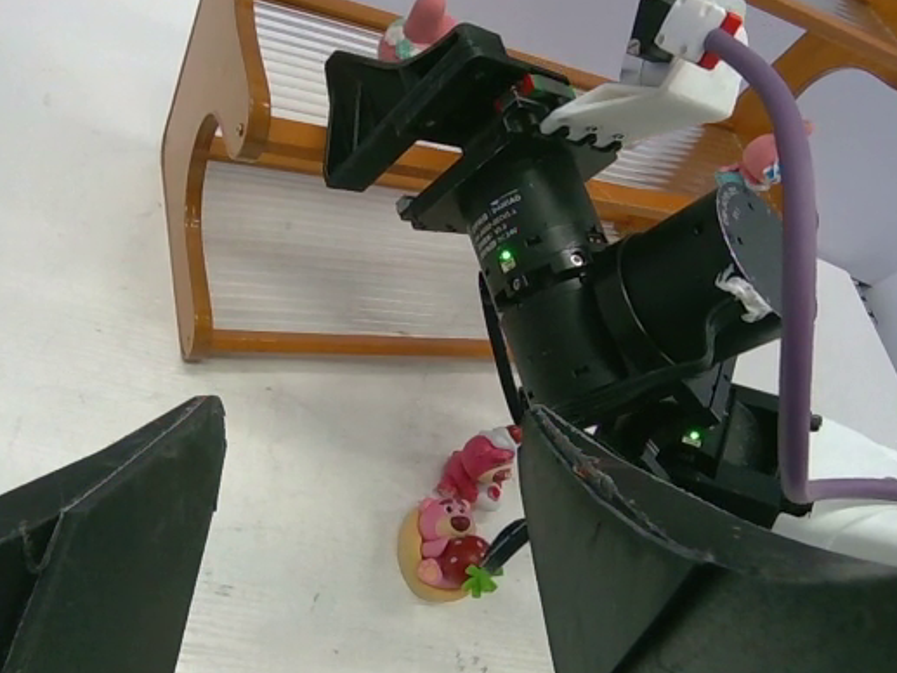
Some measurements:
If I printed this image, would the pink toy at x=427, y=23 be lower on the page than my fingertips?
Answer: No.
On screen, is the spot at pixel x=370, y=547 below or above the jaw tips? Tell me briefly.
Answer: In the shot, the spot at pixel x=370, y=547 is below the jaw tips.
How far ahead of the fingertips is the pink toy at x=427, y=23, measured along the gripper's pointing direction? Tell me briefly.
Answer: 26 cm.
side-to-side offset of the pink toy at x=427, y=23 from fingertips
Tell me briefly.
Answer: Best guess: 2 cm to the right.
